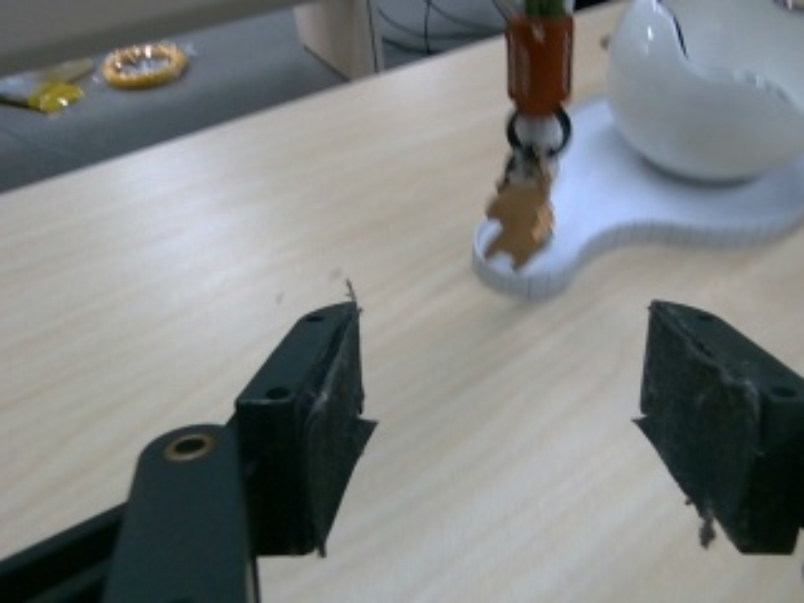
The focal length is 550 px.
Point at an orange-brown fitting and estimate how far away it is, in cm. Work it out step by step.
Pixel: (538, 33)
Edge pixels: (508, 66), (571, 66)
Size in pixels = 571 - 508 = 63 px
Real size ~ 2.4 cm
Depth = focal length * real size / size in pixels = 550 * 2.4 / 63 = 21.0 cm
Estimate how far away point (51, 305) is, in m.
0.29
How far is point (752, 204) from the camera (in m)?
0.32
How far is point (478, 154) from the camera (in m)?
0.39
